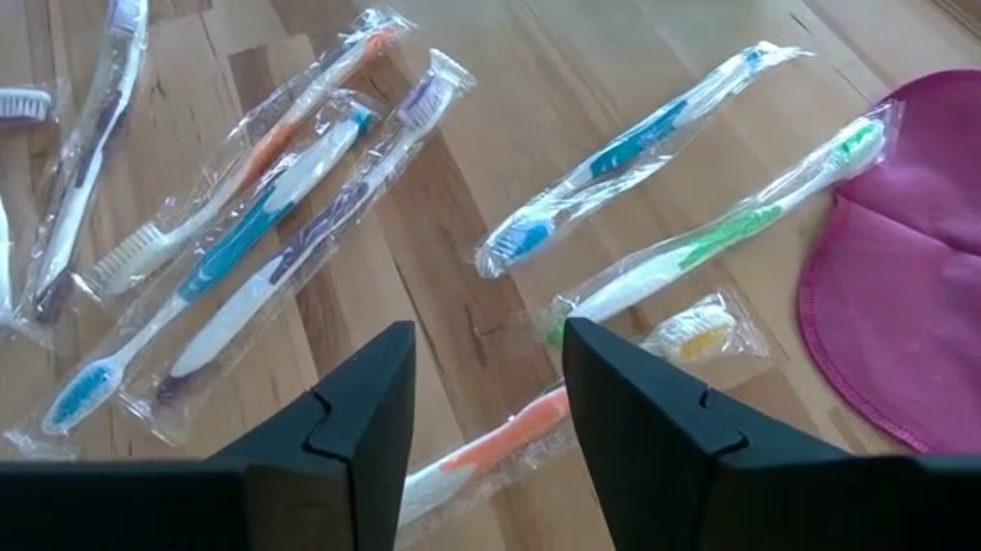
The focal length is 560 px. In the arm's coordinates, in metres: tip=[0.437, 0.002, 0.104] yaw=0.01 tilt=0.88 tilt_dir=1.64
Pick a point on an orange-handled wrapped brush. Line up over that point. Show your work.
Orange-handled wrapped brush: pixel (485, 439)
Where the gripper would land: (497, 436)
Offset right in the image ≈ -0.004 m
Offset up in the image ≈ -0.001 m
Image right, in the arm's axes = (cos(yaw), sin(yaw)) = (cos(0.01), sin(0.01)) = (1.000, 0.010)
Image up, in the arm's axes = (-sin(yaw), cos(yaw)) = (-0.010, 1.000)
Move = offset right · image right + offset up · image up = -0.004 · (1.000, 0.010) + (-0.001) · (-0.010, 1.000) = (-0.004, -0.001) m
New position = tip + move = (0.437, 0.002) + (-0.004, -0.001) = (0.433, 0.001) m
Length of the move = √((-0.004)² + (-0.001)²) = 0.004 m
Lined up before the move (within 0.02 m)? 0.004 < 0.02, so yes
